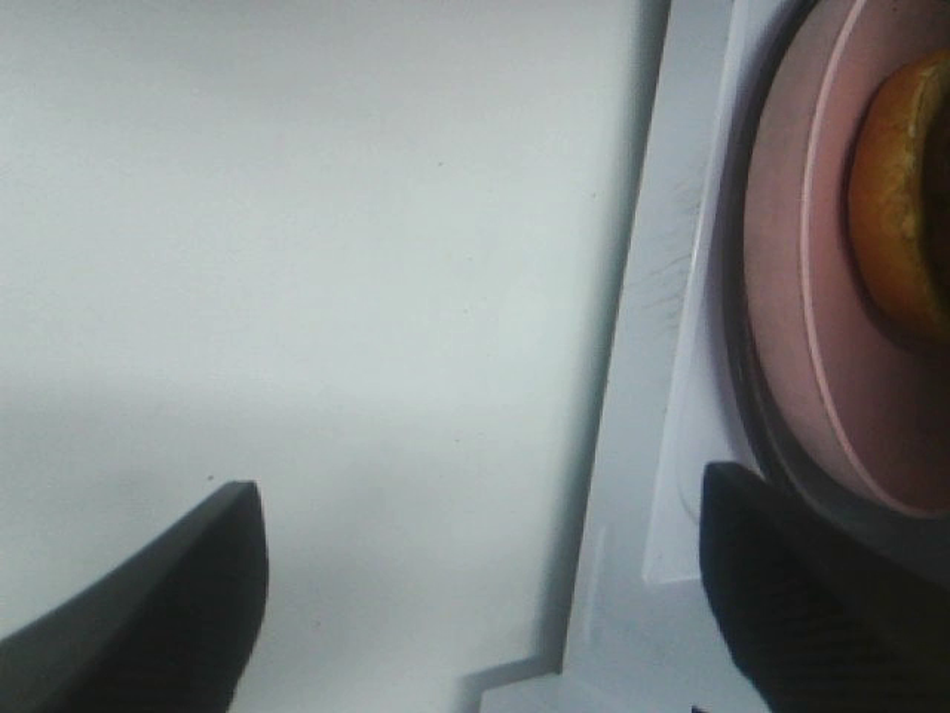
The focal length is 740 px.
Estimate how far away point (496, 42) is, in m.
0.246
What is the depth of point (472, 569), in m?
0.261
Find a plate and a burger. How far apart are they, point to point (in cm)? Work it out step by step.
Plate: at (787, 297), depth ~ 22.4 cm
Burger: at (909, 193), depth ~ 25.4 cm
Gap in the image plane ~ 6.4 cm
Depth gap = 25.4 - 22.4 = 3.0 cm
Straight-line distance = sqrt(gap in the image plane**2 + depth gap**2) = sqrt(6.4**2 + 3.0**2) = 7.1 cm
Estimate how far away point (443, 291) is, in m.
0.242
